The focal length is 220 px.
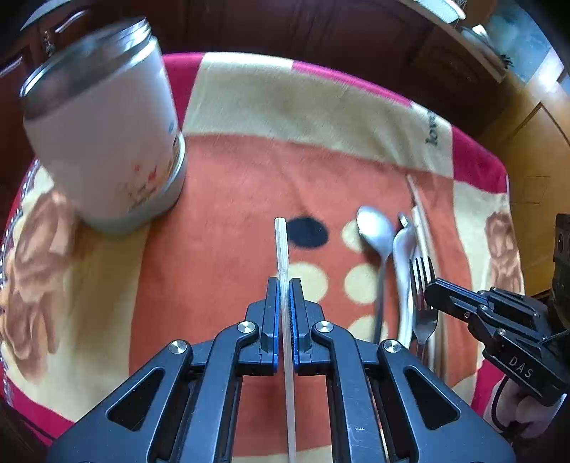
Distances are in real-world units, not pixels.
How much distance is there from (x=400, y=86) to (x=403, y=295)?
968 mm

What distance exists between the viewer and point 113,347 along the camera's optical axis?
10.3 centimetres

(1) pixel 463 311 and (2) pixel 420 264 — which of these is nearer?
(1) pixel 463 311

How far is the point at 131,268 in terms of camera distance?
5.06 inches

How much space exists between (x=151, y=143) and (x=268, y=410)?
18.1cm

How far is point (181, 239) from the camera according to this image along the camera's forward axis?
145 millimetres

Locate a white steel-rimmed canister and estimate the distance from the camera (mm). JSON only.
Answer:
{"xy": [107, 142], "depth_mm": 75}

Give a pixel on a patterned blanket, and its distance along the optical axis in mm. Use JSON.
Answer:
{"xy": [303, 107], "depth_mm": 191}

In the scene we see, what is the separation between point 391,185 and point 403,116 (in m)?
0.094

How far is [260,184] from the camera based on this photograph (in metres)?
0.176

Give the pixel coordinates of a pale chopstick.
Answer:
(281, 246)

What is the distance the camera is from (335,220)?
7.03 inches

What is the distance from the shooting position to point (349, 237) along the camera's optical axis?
0.175 metres

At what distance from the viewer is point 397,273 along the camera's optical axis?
157mm

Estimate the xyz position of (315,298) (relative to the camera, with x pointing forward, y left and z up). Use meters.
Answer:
(0.150, -0.024, -0.046)

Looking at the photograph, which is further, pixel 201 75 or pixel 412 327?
pixel 201 75

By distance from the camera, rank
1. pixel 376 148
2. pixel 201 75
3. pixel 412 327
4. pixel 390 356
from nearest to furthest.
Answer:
pixel 390 356 → pixel 412 327 → pixel 201 75 → pixel 376 148

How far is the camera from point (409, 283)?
15.5 cm

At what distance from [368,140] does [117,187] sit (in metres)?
0.230

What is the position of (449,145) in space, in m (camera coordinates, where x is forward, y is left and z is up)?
(0.227, -0.239, 0.126)
